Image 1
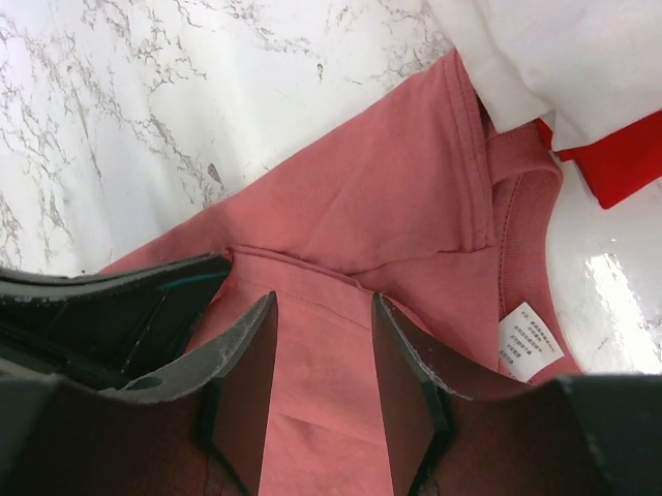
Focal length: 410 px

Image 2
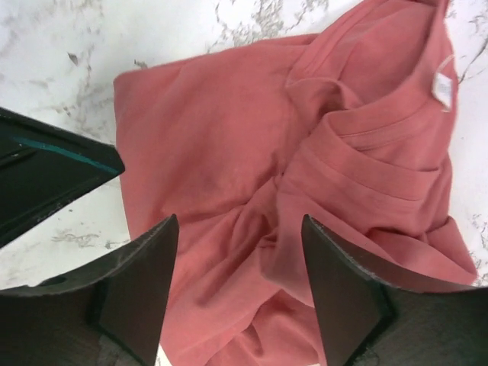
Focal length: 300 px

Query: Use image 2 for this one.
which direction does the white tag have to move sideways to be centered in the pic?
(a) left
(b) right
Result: (a) left
